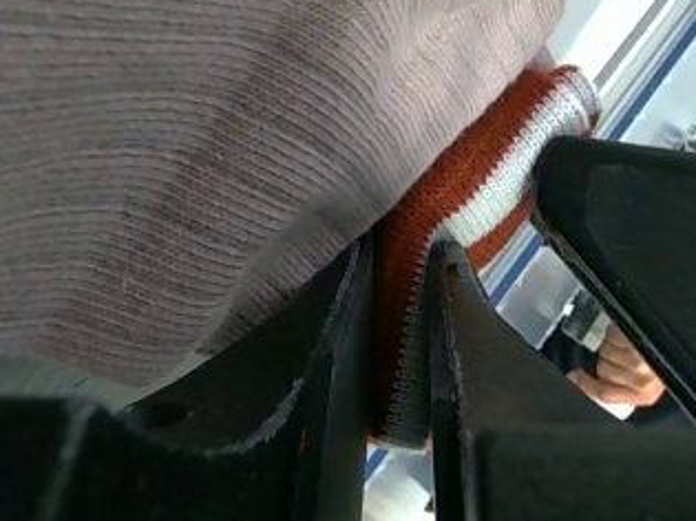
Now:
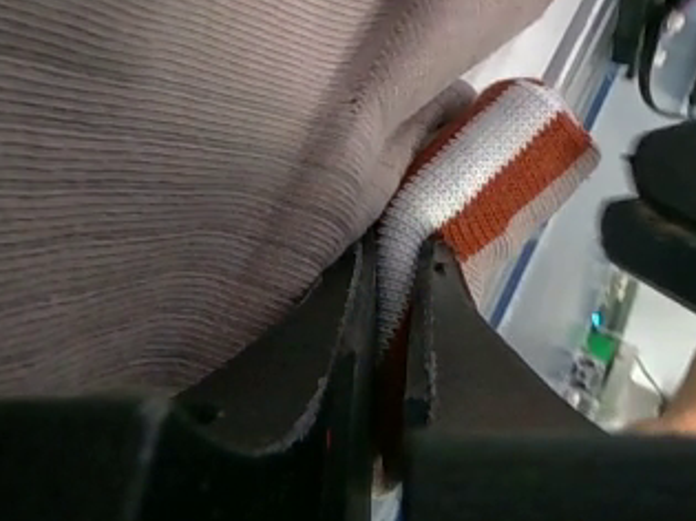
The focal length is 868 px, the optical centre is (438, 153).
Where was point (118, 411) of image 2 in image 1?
on the gripper
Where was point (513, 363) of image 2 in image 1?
on the gripper
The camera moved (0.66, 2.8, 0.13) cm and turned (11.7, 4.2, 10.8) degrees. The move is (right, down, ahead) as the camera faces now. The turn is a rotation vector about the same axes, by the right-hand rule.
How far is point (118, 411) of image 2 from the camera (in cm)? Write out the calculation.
Same point in image 1: it moves with the camera, so can't triangulate
Depth by eye ≈ 3.4 cm
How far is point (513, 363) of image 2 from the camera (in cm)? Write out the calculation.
Same point in image 1: it moves with the camera, so can't triangulate
Depth by eye ≈ 9.1 cm
